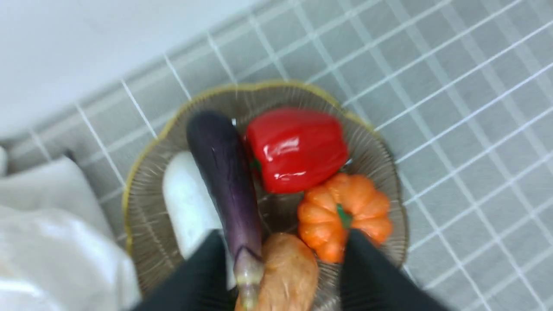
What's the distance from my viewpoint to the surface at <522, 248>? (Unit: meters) 0.399
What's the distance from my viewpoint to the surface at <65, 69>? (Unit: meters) 0.343
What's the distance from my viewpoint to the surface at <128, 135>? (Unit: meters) 0.382
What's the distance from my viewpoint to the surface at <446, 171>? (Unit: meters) 0.407
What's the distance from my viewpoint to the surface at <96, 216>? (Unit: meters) 0.339
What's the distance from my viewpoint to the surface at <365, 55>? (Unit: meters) 0.420
